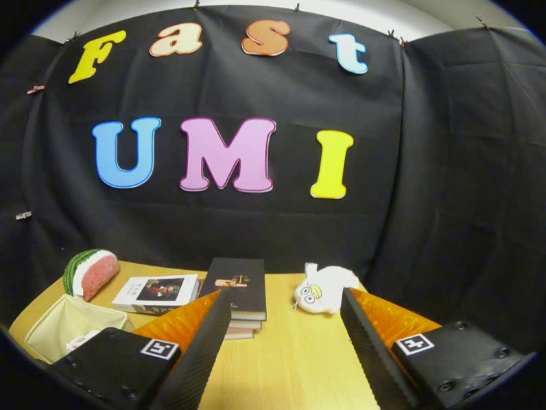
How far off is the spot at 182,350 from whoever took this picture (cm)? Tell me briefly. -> From the lens, the spot at 182,350 is about 7.3 cm away.
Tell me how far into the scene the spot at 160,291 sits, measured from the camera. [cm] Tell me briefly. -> The camera sees the spot at 160,291 at a depth of 54.3 cm.
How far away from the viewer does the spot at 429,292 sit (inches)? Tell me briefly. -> In camera coordinates, the spot at 429,292 has a depth of 30.7 in.
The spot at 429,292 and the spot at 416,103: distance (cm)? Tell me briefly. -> The spot at 429,292 and the spot at 416,103 are 102.6 cm apart.
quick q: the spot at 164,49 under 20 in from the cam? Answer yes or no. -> No.
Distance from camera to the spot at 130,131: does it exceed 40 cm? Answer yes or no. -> Yes.
